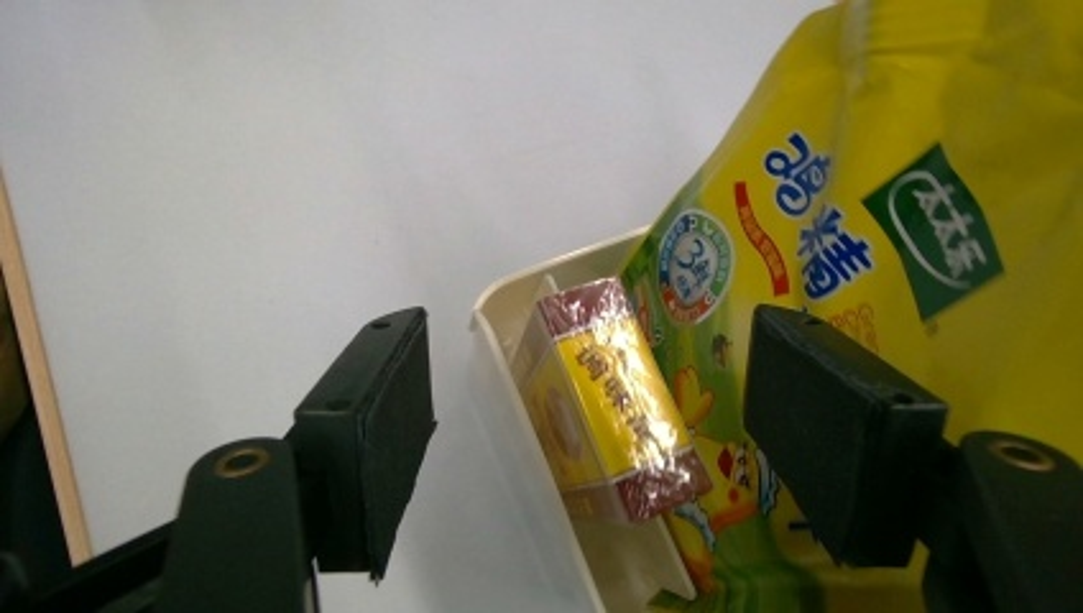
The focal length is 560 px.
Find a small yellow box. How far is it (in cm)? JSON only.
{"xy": [611, 407], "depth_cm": 13.4}
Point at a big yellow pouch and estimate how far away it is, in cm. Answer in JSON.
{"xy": [882, 256], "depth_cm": 12.6}
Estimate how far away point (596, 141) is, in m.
0.322
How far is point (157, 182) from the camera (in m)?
0.263
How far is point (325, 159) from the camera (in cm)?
28.4
